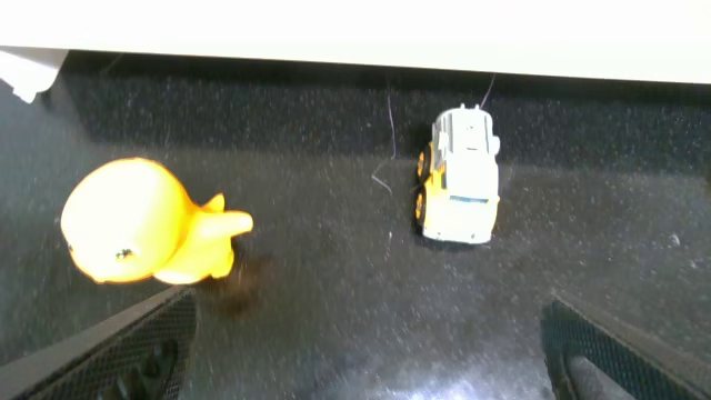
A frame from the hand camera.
Q1. Trimming one side off the image so that the round orange toy is cut out, which side goes, the right or left?
(A) left (B) right
A1. A

Q2. To put the yellow-and-grey toy truck on the opposite side of the round orange toy in the camera's view, should it be moved right or left?
(A) right (B) left
A2. B

